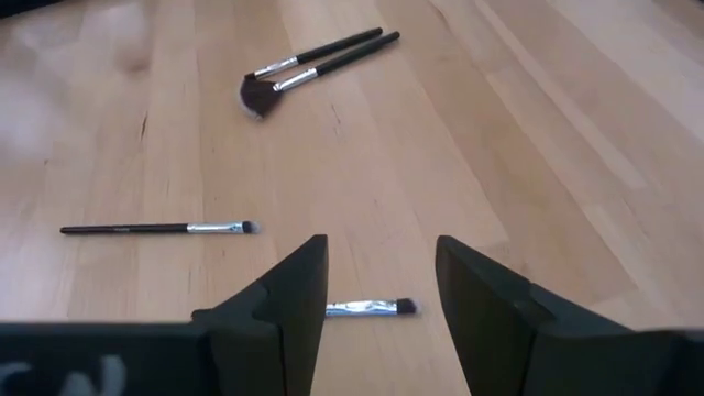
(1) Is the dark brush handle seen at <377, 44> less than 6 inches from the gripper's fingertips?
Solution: no
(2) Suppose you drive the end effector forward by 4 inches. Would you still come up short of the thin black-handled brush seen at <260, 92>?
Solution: yes
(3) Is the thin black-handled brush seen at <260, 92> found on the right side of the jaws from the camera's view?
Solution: no
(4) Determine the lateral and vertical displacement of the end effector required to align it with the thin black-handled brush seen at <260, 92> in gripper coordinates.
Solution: 3.5 inches to the left, 1.2 inches up
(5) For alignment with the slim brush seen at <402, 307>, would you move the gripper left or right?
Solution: Right!
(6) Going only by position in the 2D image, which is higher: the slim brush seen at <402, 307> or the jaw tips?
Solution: The jaw tips
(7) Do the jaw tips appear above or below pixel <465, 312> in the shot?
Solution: Above
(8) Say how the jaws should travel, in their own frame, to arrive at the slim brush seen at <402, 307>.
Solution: 0.7 inches to the right, 2.8 inches down, 2.8 inches forward
